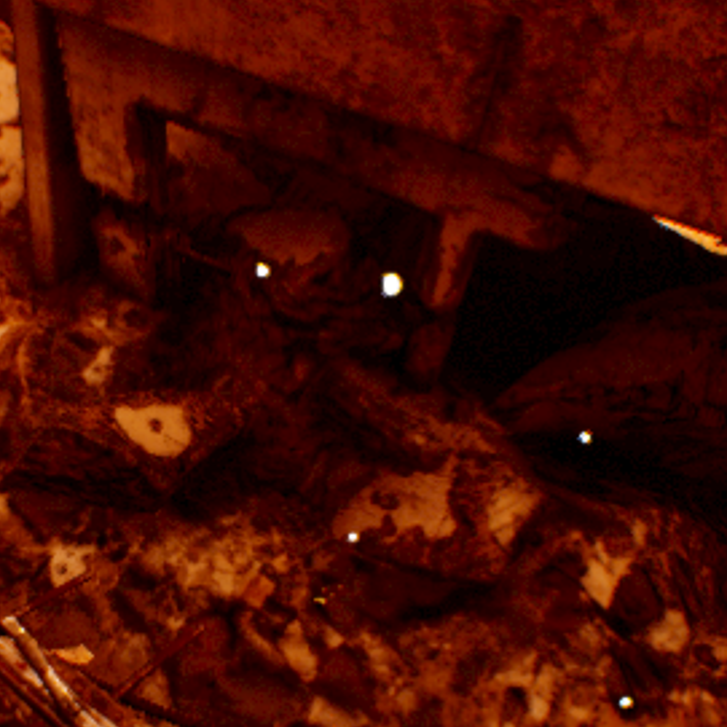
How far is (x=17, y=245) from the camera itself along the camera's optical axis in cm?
492

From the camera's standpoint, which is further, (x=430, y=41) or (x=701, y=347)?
(x=701, y=347)

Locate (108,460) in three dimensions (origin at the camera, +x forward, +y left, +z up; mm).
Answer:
(3443, 1071, -406)

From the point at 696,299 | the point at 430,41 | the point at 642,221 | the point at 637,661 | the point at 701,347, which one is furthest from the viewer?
the point at 642,221

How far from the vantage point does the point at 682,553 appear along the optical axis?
4042 mm

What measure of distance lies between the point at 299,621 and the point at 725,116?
2317 millimetres

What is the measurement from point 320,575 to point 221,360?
3.94 feet

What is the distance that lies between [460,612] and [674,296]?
1703 millimetres

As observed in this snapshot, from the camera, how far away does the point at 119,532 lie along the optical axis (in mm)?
3627

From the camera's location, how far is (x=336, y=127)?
3365mm

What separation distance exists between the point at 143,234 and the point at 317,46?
5.20 ft

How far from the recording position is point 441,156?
3.22m

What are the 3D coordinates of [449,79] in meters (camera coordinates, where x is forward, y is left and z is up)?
(2.91, -0.23, 0.85)

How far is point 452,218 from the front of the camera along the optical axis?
11.1 ft

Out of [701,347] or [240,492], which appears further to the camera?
[240,492]

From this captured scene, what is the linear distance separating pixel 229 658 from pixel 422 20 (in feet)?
7.88

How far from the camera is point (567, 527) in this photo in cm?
386

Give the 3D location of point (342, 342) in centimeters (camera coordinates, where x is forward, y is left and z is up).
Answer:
(404, 13, 8)

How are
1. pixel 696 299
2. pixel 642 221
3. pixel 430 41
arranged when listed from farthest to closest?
1. pixel 642 221
2. pixel 696 299
3. pixel 430 41

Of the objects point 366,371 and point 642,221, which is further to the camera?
point 642,221

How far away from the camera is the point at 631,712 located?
345 centimetres

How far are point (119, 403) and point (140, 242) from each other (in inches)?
38.4

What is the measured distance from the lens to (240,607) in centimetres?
358
